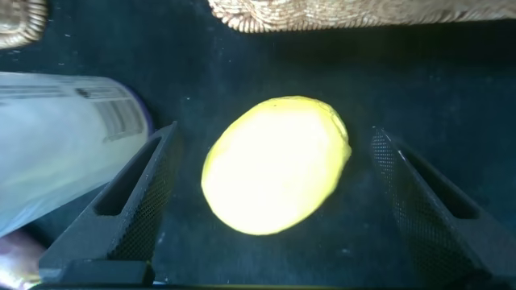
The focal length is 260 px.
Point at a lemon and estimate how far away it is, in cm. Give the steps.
Pixel: (275, 163)
Edge pixels: (233, 121), (318, 206)
Apparent size = sqrt((318 - 233)^2 + (206 - 121)^2) = 120 px
Real size ≈ 5.8 cm
Depth = focal length * real size / apparent size = 260 * 5.8 / 120 = 12.6 cm
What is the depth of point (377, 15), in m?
0.129
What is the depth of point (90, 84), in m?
0.137
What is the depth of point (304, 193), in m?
0.121
